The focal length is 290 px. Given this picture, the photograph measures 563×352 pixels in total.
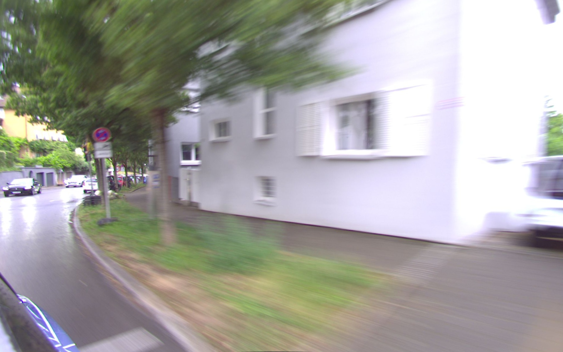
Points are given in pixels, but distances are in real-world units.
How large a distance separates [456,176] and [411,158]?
2.57 ft

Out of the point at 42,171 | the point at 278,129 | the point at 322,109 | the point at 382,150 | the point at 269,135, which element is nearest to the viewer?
the point at 382,150

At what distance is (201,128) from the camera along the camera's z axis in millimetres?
11056

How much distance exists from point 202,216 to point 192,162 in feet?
33.0

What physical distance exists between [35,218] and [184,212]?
588 centimetres

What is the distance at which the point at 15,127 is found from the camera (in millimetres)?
46661

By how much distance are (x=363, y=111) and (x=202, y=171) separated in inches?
271

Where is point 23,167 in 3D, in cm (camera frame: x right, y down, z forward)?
(-3454, -107, 3980)

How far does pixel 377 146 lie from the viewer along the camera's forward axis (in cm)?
603

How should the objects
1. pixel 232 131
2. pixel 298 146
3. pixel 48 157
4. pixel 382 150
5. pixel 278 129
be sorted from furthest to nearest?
pixel 48 157 → pixel 232 131 → pixel 278 129 → pixel 298 146 → pixel 382 150

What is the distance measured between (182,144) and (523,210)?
15.0 meters

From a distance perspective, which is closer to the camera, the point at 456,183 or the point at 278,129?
the point at 456,183

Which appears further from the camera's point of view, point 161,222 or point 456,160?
point 161,222

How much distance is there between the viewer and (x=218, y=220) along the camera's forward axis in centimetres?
933

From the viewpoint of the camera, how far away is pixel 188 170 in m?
13.9

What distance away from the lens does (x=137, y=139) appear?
32.0 ft

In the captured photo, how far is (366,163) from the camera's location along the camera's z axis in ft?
19.6

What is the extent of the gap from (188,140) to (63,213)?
6634 mm

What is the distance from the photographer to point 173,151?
1581cm

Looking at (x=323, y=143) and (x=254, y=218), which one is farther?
(x=254, y=218)

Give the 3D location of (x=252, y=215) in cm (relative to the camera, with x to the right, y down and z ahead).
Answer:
(-75, 119, 884)

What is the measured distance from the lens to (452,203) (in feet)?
15.8

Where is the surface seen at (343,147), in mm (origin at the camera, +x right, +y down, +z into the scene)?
(1512, -605, 6652)
